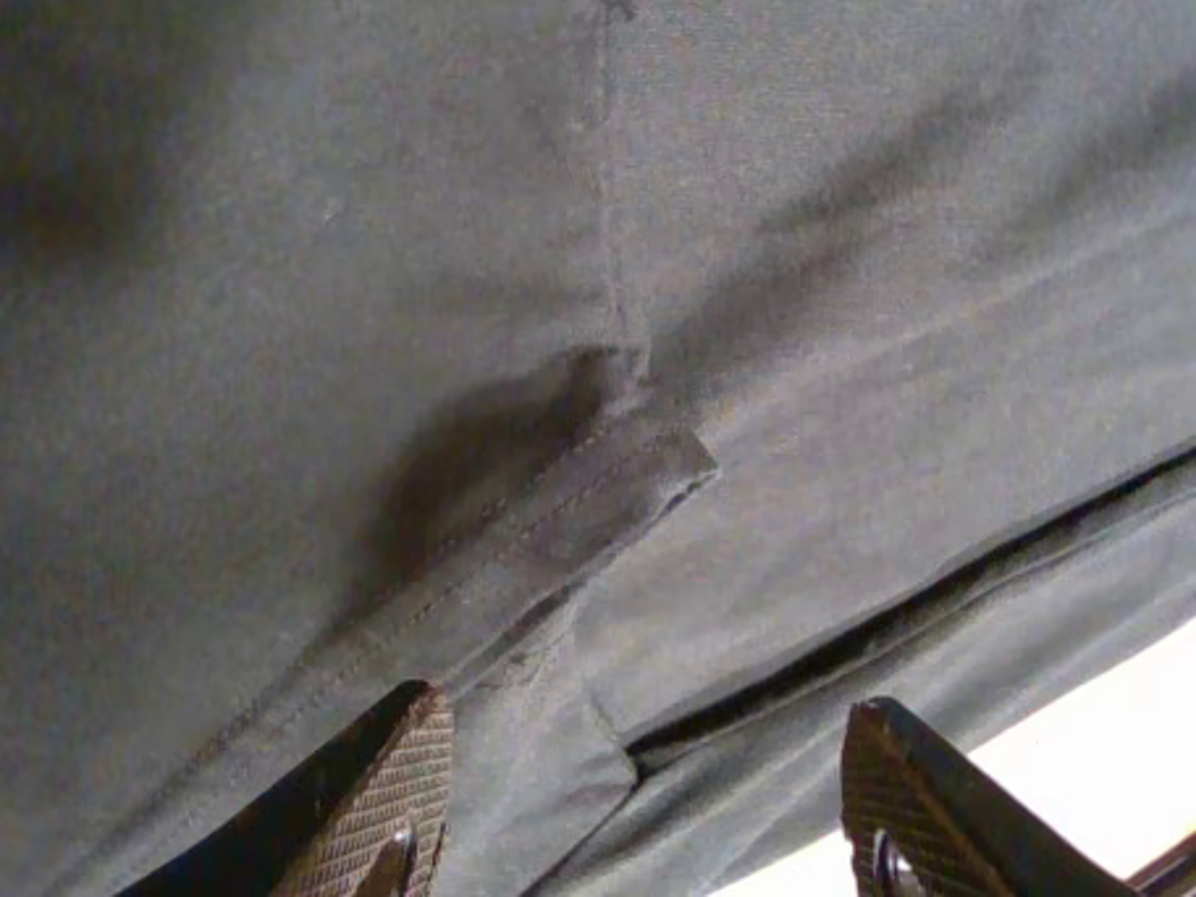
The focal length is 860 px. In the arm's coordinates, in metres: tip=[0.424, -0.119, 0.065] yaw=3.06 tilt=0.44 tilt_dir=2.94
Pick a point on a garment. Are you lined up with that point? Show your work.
Garment: pixel (688, 347)
Going straight down, the gripper lands at: (479, 434)
Gap right in the picture ~ 0.041 m
Gap up in the picture ~ 0.009 m
Picture right, in the arm's axes = (cos(yaw), sin(yaw)) = (cos(3.06), sin(3.06)) = (-0.997, 0.082)
Picture up, in the arm's axes = (-sin(yaw), cos(yaw)) = (-0.082, -0.997)
Move = gap right * picture right + gap up * picture up = 0.041 * (-0.997, 0.082) + 0.009 * (-0.082, -0.997) = (-0.042, -0.006) m
Goal = tip + move = (0.424, -0.119) + (-0.042, -0.006) = (0.382, -0.125) m
Distance to move = sqrt((-0.042)**2 + (-0.006)**2) = 0.042 m
Lined up (within 0.02 m)? 0.042 >= 0.02, so no
